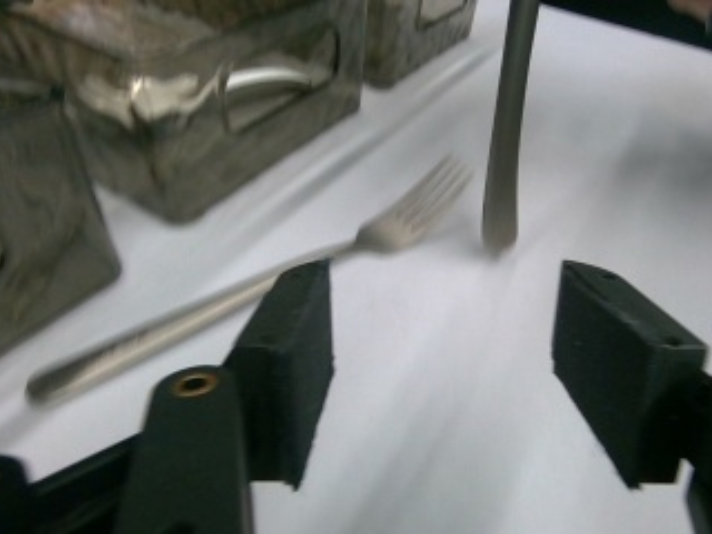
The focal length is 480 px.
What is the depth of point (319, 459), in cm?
15.1
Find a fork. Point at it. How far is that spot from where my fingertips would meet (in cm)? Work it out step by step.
Where the fingertips would meet: pixel (446, 294), depth: about 11.2 cm
Fork: pixel (394, 230), depth: about 22.9 cm
Forward = object depth - fingertip depth = 22.9 - 11.2 = 11.7 cm
Right of the fingertips: about -1.3 cm
Down from the fingertips: about -2.3 cm
Total distance = sqrt(forward^2 + right^2 + down^2) = sqrt(11.7^2 + (-1.3)^2 + (-2.3)^2) = 12.0 cm
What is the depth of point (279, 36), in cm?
21.1
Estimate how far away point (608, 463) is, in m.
0.161
